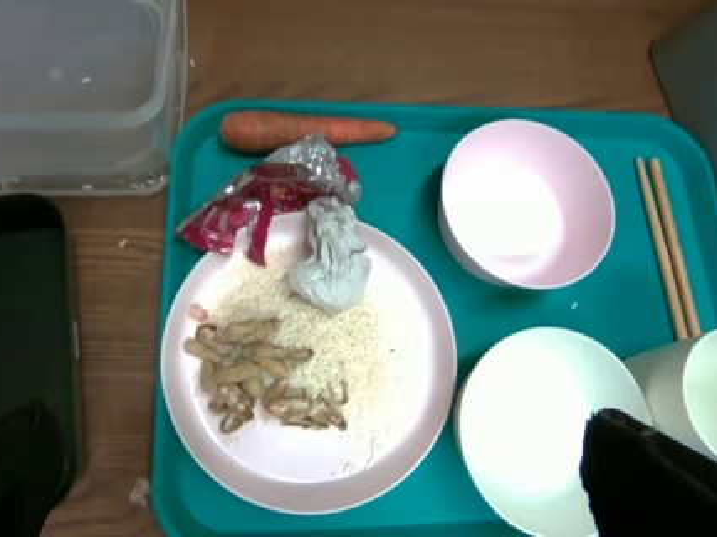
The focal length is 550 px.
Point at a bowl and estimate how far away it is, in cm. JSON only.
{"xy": [528, 203], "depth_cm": 40.3}
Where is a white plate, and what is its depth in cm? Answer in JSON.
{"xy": [299, 470], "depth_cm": 33.5}
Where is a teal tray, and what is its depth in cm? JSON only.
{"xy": [434, 505], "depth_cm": 34.3}
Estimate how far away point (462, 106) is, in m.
0.43
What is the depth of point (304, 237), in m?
0.37
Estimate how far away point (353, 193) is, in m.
0.37
